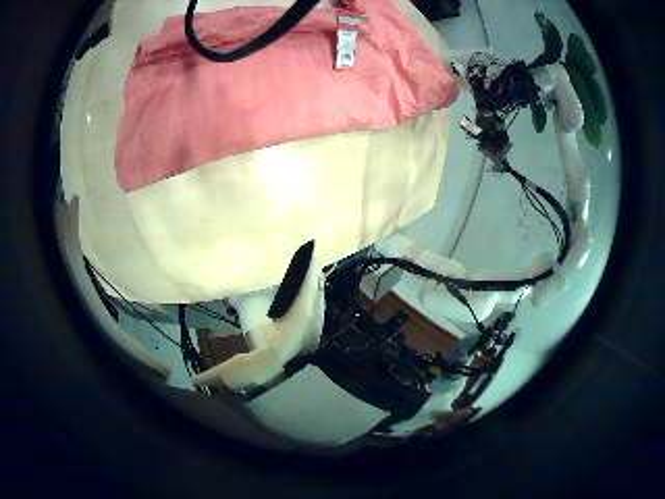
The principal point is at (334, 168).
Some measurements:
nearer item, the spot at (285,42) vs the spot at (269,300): the spot at (285,42)
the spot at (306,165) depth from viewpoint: 25.3 cm
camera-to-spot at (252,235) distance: 22.6 cm
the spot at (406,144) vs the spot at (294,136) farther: the spot at (406,144)
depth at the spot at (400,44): 26.1 cm
